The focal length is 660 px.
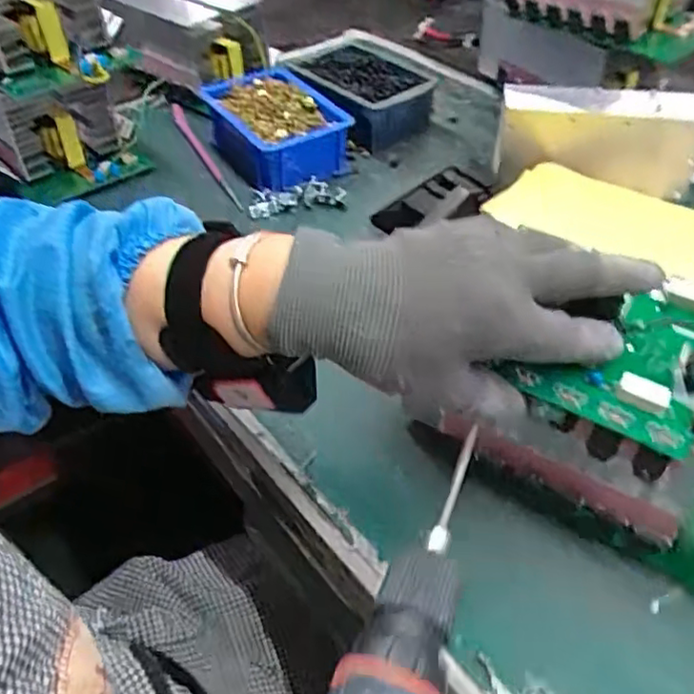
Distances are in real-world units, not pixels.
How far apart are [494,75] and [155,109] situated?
0.375 m

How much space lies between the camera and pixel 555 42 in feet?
2.191

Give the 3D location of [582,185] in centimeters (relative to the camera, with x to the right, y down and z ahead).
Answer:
(20.1, -13.7, 55.9)

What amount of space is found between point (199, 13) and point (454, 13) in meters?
0.300

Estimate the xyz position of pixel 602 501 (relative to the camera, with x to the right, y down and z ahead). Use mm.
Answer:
(141, 85, 363)

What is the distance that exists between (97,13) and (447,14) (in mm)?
406

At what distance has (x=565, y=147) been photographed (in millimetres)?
601

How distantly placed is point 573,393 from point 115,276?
0.233 meters

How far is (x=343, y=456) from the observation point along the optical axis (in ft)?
1.397

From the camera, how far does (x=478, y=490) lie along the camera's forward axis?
15.46 inches

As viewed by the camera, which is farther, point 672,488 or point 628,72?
point 628,72

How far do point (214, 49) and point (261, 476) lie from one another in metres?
0.486

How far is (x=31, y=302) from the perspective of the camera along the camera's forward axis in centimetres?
32.7

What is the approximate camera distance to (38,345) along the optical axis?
1.099ft

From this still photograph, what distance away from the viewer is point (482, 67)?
2.454 feet

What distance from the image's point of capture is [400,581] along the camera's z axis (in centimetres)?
26.0

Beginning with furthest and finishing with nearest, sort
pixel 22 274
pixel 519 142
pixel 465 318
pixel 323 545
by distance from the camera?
pixel 519 142 > pixel 323 545 > pixel 22 274 > pixel 465 318

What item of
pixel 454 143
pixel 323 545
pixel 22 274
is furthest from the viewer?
pixel 454 143

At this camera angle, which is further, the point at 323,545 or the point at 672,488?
the point at 323,545

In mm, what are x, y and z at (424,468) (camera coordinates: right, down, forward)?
(50, 78, 420)

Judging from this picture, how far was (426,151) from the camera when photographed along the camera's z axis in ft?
2.151

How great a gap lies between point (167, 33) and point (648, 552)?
0.651 metres

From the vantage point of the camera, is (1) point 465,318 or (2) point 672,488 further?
(2) point 672,488
